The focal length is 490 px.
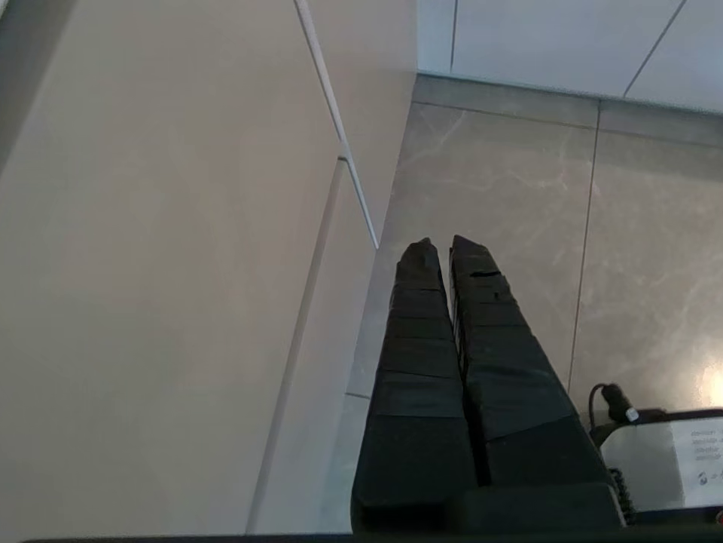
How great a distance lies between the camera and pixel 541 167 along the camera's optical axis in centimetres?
92.5

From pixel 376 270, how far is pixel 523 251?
27.9 centimetres

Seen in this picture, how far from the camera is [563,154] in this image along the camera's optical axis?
925mm

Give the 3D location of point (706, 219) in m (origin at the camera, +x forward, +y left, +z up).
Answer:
(0.868, -0.649, 0.099)

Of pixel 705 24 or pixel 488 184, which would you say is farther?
pixel 488 184

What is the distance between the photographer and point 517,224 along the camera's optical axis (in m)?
0.908

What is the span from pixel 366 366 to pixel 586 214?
50.2 cm

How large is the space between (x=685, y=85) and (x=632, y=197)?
0.207 metres

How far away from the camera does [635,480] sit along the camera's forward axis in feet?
1.890

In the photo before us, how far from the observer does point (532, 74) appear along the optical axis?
0.848 metres

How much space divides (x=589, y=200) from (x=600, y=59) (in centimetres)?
25.1

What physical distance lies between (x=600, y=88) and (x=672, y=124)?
200 mm

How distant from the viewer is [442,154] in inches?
37.51

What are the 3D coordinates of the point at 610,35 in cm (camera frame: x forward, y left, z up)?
(73.0, -38.6, 36.7)

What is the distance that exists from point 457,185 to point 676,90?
409 millimetres

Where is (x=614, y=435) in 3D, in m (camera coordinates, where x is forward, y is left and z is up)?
(0.592, -0.322, -0.209)

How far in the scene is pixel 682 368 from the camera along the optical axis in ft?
2.691

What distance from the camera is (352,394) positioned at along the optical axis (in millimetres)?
881

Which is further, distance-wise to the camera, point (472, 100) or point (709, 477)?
point (472, 100)

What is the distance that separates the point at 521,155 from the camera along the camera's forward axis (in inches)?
36.80

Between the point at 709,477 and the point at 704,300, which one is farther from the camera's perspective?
the point at 704,300
